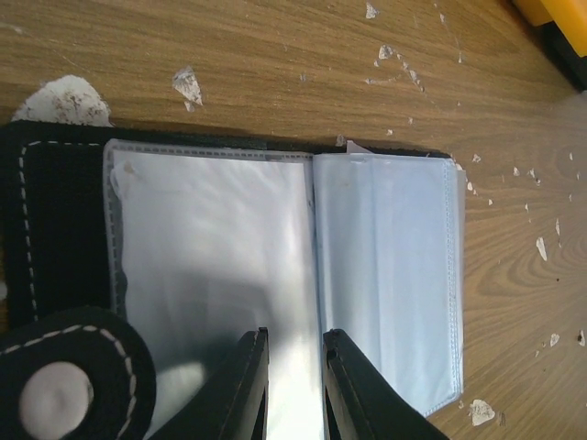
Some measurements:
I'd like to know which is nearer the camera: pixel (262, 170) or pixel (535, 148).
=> Pixel (262, 170)
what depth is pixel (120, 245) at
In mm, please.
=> 77 millimeters
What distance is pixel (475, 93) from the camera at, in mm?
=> 180 millimeters
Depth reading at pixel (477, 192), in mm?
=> 182 millimeters
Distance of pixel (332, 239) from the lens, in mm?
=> 110 millimeters
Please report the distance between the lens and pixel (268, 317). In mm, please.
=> 100 millimeters
